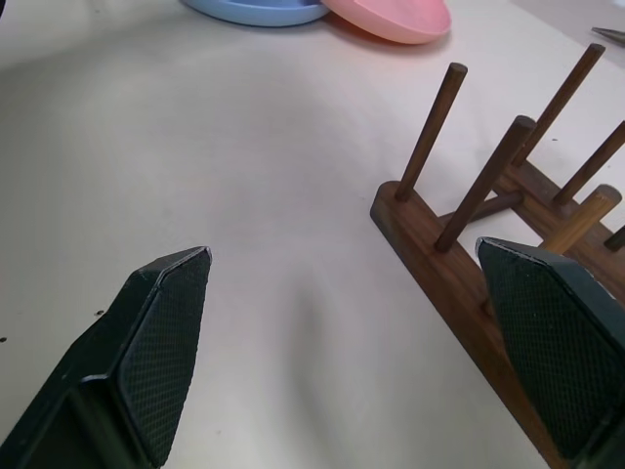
Query: Can you tell me which is farther away, the surface at 389,122 or the surface at 213,452?
Result: surface at 389,122
Query: Which one is more distant from the lens: the surface at 437,267 or the surface at 247,385?
Result: surface at 437,267
Query: The surface at 247,385 to the surface at 213,452, how far? In m, please. Digits only.
Result: 0.027
Query: What's the as-the-crow-flies distance from the surface at 327,376 to the surface at 416,434? In m, please. Digits only.
Result: 0.042
Query: What distance is the surface at 327,376 from the camera at? In m, please. Digits only.
Result: 0.163
